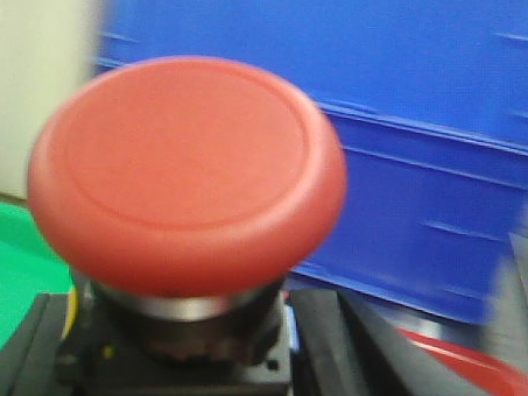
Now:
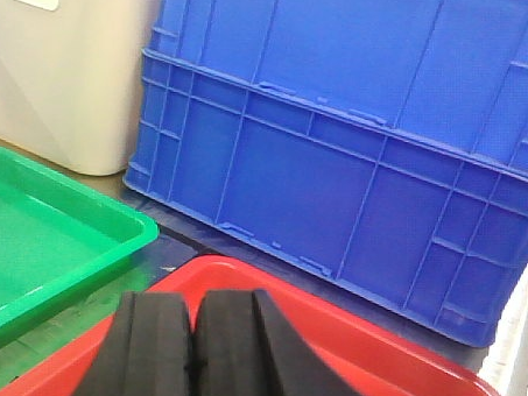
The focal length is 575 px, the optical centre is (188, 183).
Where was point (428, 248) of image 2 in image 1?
[421, 232]
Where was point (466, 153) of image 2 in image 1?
[457, 131]
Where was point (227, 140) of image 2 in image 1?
hidden
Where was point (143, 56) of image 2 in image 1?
[96, 66]
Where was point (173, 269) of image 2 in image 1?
hidden
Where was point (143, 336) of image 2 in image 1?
on the gripper
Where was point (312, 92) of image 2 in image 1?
hidden
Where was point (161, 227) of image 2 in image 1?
hidden
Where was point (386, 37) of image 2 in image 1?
[361, 21]
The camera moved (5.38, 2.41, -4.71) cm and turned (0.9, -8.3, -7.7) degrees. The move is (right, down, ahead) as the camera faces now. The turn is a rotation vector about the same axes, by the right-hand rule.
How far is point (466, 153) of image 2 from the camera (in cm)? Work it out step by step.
Match in image 1: (457, 131)
Lens distortion: small
With the camera's turn undone = (457, 131) rotated by (-0.9, 8.3, 7.7) degrees = (571, 182)
Shift in x = 571 - 466 = 105 px
Pixels from centre = 571 - 188 = 383 px
Depth = (focal length * move right - pixels from centre * move ahead) / shift = (575 * 5.38 - 383 * (-4.71)) / 105 = (3093.5 - (-1803.93)) / 105 = 4897.43 / 105 = 46.6 cm
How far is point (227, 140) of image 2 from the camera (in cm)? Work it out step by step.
Match in image 1: hidden, so can't triangulate
Estimated depth: about 59.2 cm
